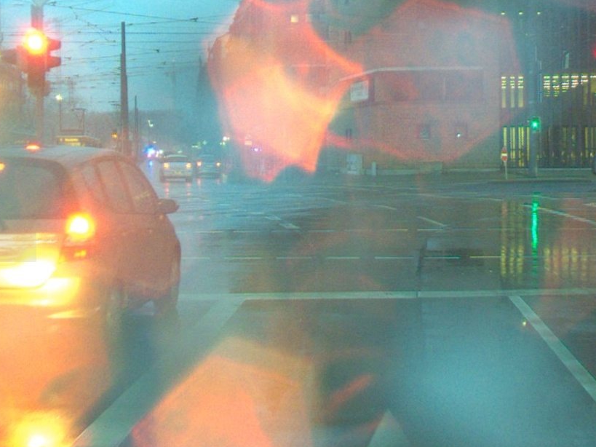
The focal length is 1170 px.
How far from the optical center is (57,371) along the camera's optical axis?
8414 millimetres

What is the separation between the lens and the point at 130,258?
8.61 m

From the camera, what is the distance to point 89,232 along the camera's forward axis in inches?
358

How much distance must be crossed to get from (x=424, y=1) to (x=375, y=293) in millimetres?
63770

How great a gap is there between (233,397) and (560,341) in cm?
316

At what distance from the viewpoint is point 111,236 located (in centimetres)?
855

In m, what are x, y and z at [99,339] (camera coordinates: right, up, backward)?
(-1.40, -0.78, -8.60)

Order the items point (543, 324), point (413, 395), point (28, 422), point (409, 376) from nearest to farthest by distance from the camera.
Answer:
1. point (413, 395)
2. point (409, 376)
3. point (28, 422)
4. point (543, 324)

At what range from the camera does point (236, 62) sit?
64.2ft

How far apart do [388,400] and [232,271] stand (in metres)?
1.78

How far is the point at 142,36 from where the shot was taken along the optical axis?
19356mm

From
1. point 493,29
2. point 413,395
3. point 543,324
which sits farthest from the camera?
point 493,29

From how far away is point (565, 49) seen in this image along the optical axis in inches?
1965

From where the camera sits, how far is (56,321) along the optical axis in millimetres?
8499

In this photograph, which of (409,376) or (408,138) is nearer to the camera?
(409,376)

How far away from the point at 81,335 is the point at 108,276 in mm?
438

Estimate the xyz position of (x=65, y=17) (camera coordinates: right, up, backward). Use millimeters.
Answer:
(-3699, 3149, -19138)

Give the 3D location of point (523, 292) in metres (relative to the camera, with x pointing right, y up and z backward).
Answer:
(2.41, -0.70, -12.48)

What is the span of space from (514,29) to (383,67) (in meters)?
8.75

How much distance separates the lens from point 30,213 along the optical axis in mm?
8503

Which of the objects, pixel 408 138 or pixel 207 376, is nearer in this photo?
pixel 207 376

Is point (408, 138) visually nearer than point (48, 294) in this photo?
No

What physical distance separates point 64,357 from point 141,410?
1.52 metres
